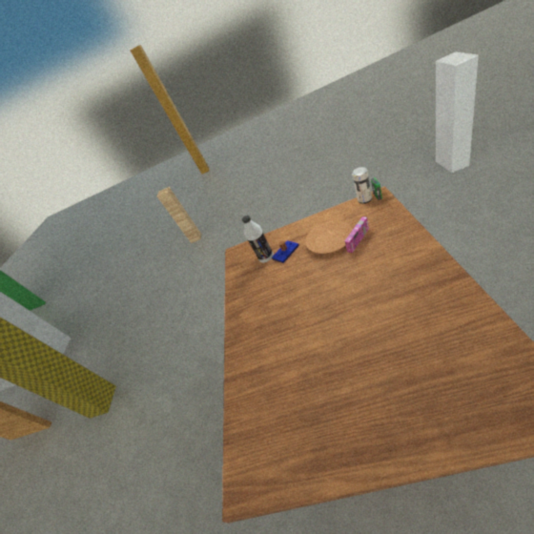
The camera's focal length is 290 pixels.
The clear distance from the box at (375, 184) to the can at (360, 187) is 1.4 centimetres.
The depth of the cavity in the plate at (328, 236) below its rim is 1.8 centimetres.
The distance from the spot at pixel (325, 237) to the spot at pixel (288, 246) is 14.3 centimetres.
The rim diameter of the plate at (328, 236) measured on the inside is 17.1 centimetres.
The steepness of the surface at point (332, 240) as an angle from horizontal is 0 degrees.
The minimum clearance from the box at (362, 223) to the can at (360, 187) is 14.3 centimetres.
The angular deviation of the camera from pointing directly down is 51 degrees.
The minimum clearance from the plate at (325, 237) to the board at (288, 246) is 3.1 centimetres.
